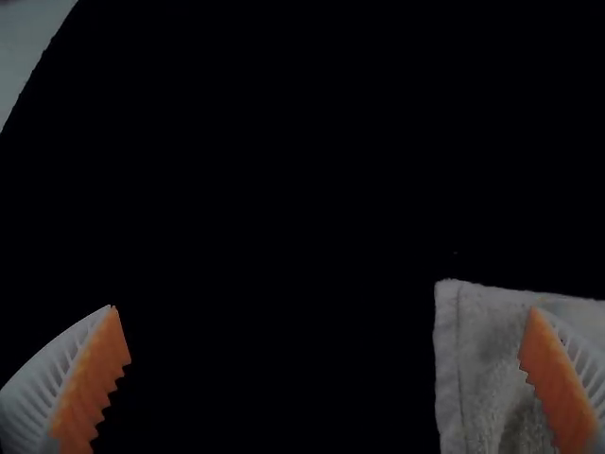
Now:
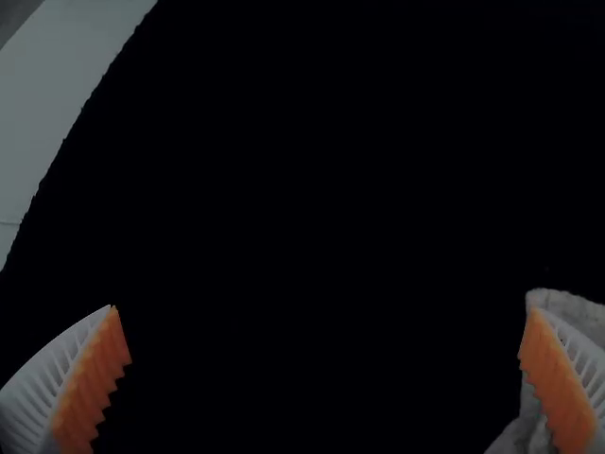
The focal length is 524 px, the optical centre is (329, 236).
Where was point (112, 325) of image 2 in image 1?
on the gripper
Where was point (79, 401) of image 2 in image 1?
on the gripper
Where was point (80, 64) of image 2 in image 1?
out of view
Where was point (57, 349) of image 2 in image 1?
on the gripper
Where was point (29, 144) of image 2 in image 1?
out of view
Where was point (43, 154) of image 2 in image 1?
out of view
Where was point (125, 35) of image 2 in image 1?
[35, 61]
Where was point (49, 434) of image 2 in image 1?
on the gripper
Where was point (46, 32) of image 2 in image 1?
out of view
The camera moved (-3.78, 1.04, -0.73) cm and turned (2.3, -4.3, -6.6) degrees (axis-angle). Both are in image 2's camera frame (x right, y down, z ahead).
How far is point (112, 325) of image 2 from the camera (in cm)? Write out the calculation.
Match in image 1: it moves with the camera, so can't triangulate
Estimated depth ≈ 10.5 cm
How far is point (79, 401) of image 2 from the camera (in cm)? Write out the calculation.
Match in image 1: it moves with the camera, so can't triangulate
Estimated depth ≈ 8.7 cm
